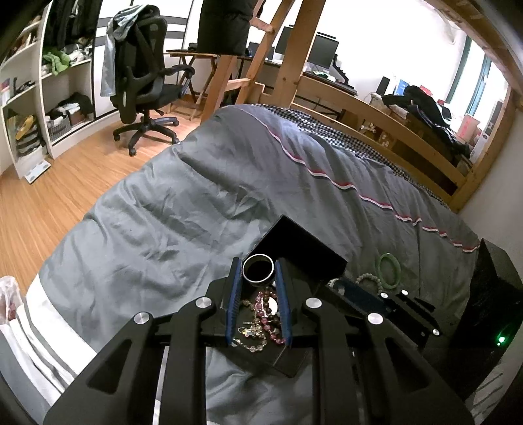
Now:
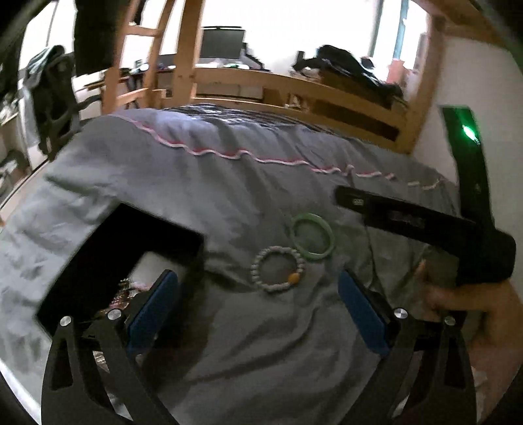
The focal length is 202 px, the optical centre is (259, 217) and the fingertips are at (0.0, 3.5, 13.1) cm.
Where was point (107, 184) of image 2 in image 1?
[253, 188]
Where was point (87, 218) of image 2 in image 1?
[227, 213]
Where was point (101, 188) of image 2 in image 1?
[248, 189]
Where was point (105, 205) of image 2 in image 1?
[248, 206]
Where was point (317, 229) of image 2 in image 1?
[391, 266]
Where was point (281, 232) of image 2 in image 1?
[373, 264]
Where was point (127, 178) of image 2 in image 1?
[268, 185]
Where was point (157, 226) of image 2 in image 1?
[302, 241]
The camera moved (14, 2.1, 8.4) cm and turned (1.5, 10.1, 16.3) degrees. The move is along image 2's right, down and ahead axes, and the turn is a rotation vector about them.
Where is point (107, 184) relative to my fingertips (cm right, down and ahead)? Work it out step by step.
Match in image 1: (253, 188)
Lens distortion: too large to triangulate
Depth by eye ≈ 22.4 cm
Right of the camera ≈ -21.6 cm
Down from the camera ≈ -4.7 cm
From the fingertips = (right, down, depth) - fingertips = (-21.6, -4.7, 22.4) - (0.0, 3.5, 13.1) = (-21.6, -8.2, 9.3) cm
Between the fingers? no
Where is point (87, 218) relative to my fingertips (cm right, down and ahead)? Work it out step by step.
Match in image 1: (227, 213)
Lens distortion: too large to triangulate
Depth by eye ≈ 20.4 cm
Right of the camera ≈ -23.8 cm
Down from the camera ≈ 0.1 cm
From the fingertips = (right, down, depth) - fingertips = (-23.8, 0.1, 20.4) - (0.0, 3.5, 13.1) = (-23.8, -3.4, 7.3) cm
Between the fingers? no
